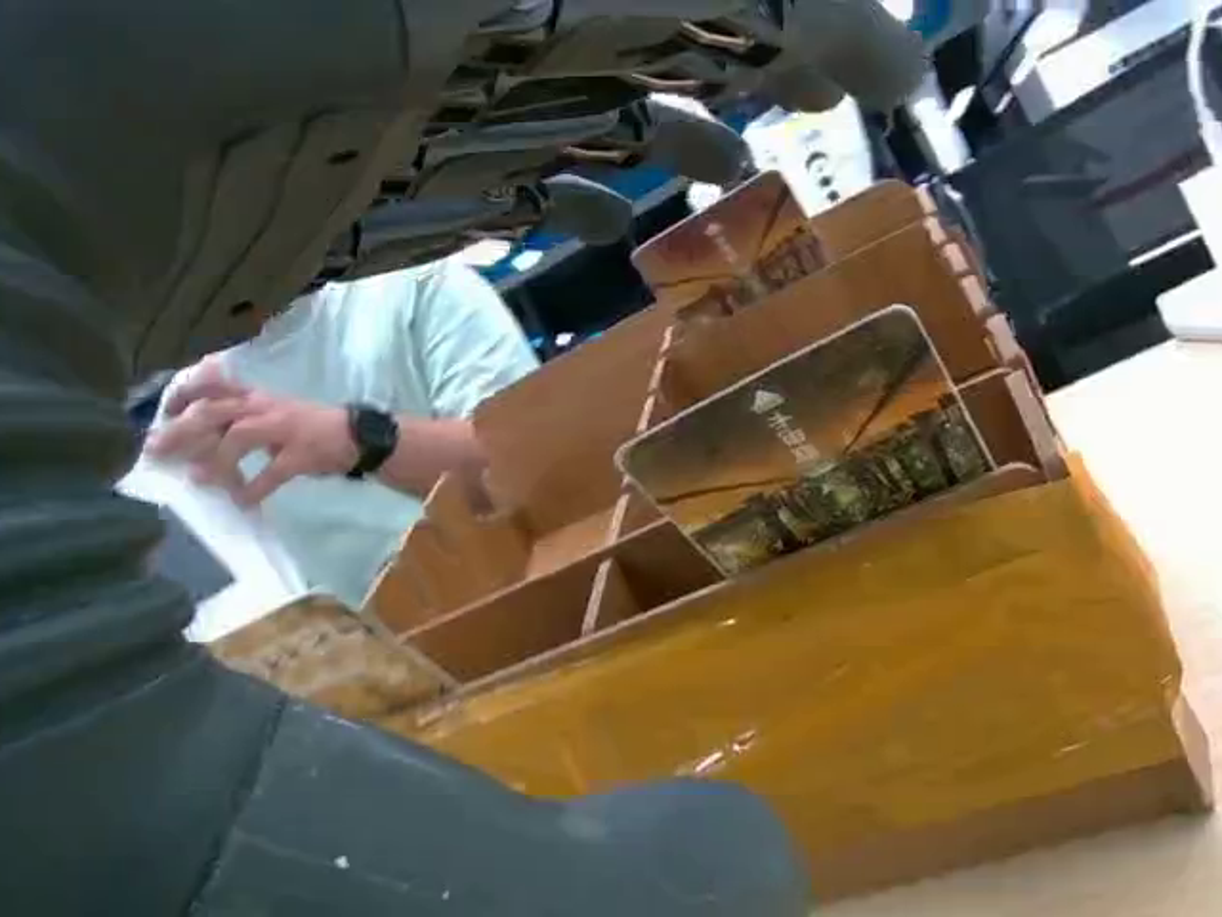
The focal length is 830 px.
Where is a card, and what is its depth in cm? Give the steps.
Location: (839, 434)
Edge pixels: (674, 521), (951, 382)
Size in pixels = sqrt((951 - 674)**2 + (521 - 382)**2) = 310 px
Real size ~ 5.2 cm
Depth = focal length * real size / size in pixels = 830 * 5.2 / 310 = 13.9 cm
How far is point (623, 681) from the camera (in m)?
0.157
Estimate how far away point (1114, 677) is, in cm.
13.9
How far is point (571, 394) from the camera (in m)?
0.314
